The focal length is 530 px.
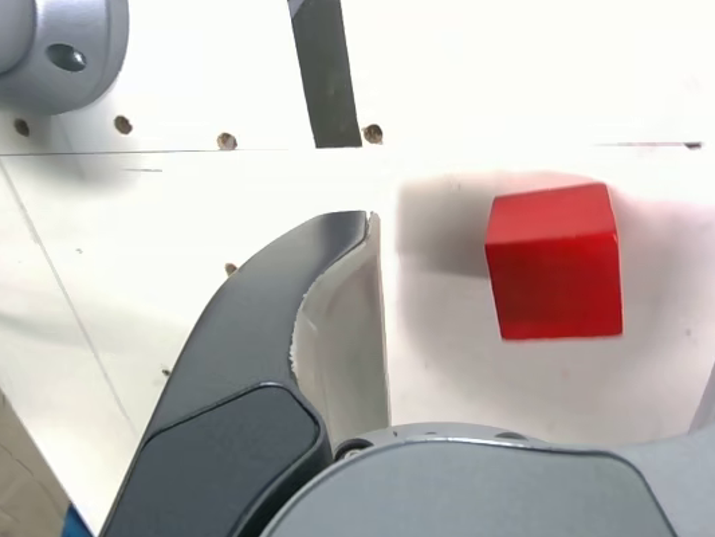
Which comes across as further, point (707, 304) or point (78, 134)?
point (78, 134)

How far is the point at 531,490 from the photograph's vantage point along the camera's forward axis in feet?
0.177

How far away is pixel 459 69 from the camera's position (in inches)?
7.12

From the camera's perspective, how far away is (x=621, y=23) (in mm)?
159

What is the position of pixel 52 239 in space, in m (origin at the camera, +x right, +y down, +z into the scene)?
(-0.165, -0.016, 0.288)

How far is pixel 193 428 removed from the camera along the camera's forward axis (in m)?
0.071

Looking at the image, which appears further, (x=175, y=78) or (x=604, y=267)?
(x=175, y=78)

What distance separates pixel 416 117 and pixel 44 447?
0.403m

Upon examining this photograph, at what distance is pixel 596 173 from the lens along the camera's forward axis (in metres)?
0.185

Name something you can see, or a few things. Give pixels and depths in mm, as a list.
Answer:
- red cube (554,262): 166 mm
- narrow black strip (319,44): 191 mm

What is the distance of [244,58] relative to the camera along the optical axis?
0.202m

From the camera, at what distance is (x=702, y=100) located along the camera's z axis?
16.4 centimetres

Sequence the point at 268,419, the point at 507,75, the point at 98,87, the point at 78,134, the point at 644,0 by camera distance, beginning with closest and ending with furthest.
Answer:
the point at 268,419, the point at 644,0, the point at 507,75, the point at 98,87, the point at 78,134

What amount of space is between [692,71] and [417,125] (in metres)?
0.091

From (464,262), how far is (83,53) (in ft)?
0.566

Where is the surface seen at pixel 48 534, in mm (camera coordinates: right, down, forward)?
(-1410, 1219, 2419)

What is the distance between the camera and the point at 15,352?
14.07 inches

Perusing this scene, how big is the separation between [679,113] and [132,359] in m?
0.308
